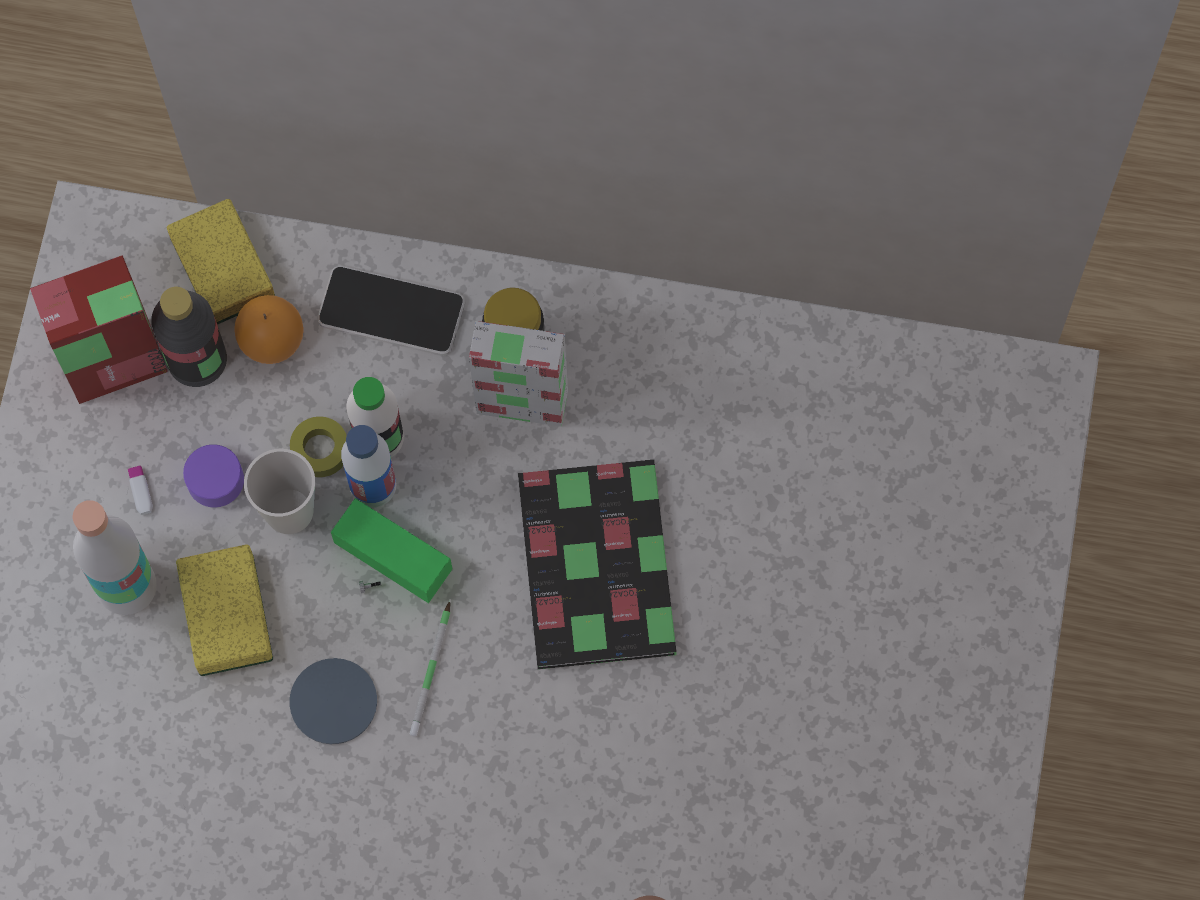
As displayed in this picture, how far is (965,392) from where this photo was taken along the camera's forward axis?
323.4 centimetres

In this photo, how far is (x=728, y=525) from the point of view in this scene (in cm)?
319.2

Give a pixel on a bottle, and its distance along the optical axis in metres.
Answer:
[376, 411], 3.109 metres

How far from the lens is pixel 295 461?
3.138m

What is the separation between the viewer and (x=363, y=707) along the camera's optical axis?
3.133 m

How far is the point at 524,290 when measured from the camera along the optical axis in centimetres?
316.9

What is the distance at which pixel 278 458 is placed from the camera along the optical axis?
3139 mm

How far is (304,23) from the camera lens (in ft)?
11.578

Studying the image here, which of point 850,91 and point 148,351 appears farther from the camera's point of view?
point 850,91

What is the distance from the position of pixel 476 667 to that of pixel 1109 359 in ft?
4.013

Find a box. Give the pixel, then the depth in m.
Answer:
(519, 373), 3.096 m

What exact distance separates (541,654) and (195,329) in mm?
463

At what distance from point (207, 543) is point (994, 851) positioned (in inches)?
32.67

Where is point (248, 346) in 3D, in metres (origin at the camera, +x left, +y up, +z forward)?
(0.351, 0.103, 3.207)

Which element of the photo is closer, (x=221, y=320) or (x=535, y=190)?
(x=221, y=320)

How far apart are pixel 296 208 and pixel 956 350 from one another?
1113 millimetres

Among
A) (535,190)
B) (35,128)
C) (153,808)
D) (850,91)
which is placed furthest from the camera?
(35,128)

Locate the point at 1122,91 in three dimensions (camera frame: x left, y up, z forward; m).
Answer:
(-0.542, 0.372, 3.328)

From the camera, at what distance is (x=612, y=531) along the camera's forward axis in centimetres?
317.9
